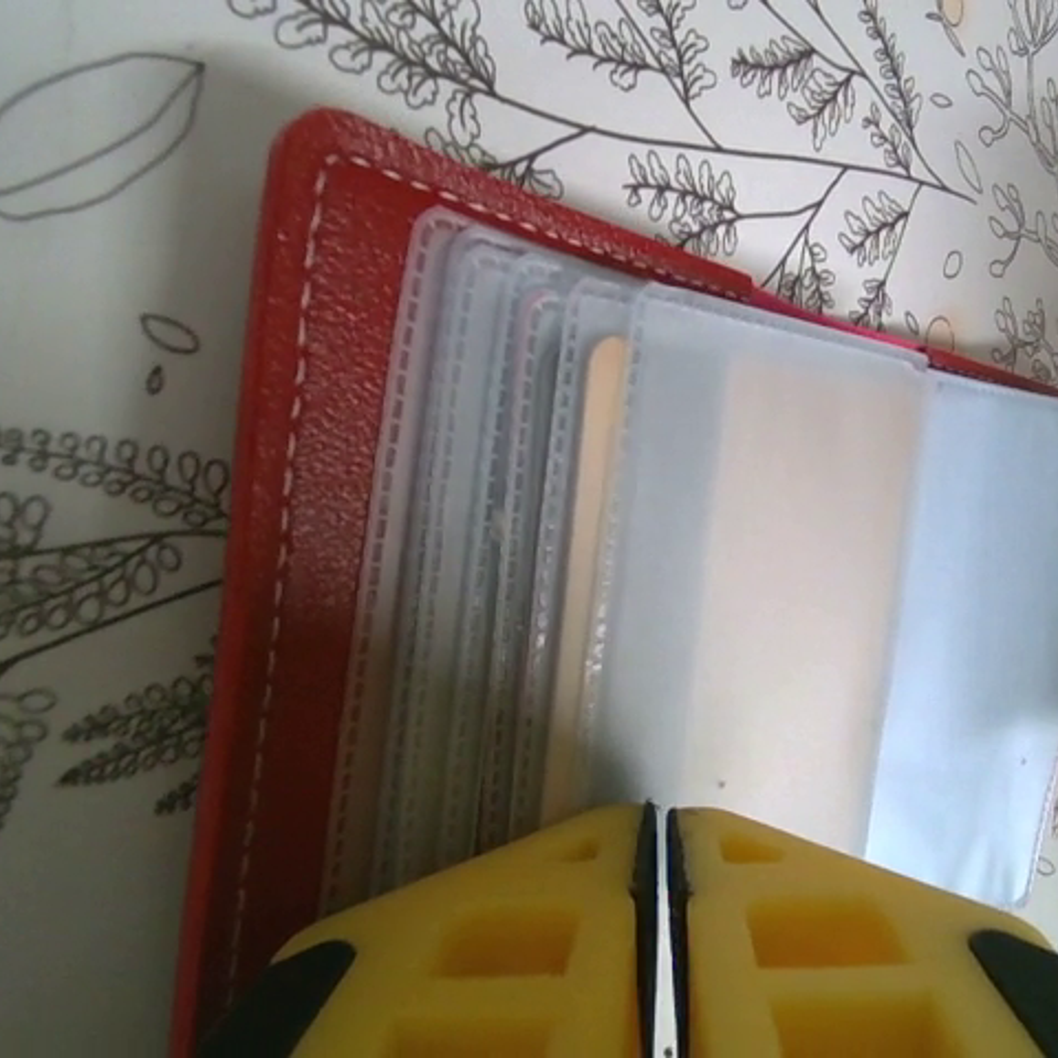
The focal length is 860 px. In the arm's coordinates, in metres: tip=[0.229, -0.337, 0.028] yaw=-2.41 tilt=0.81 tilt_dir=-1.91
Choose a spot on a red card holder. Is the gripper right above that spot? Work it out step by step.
Red card holder: pixel (351, 186)
Spot straight below the gripper: (581, 805)
Gap right in the picture ≈ -0.030 m
Gap up in the picture ≈ 0.065 m
Picture right, in the arm's axes = (cos(yaw), sin(yaw)) = (cos(-2.41), sin(-2.41)) = (-0.744, -0.668)
Picture up, in the arm's axes = (-sin(yaw), cos(yaw)) = (0.668, -0.744)
Move = gap right × picture right + gap up × picture up = -0.030 × (-0.744, -0.668) + 0.065 × (0.668, -0.744) = (0.066, -0.028) m
Goal = tip + move = (0.229, -0.337) + (0.066, -0.028) = (0.295, -0.365) m
Distance to move = √(0.066² + (-0.028)²) = 0.072 m
Lined up (within 0.02 m)? 0.072 ≥ 0.02, so no
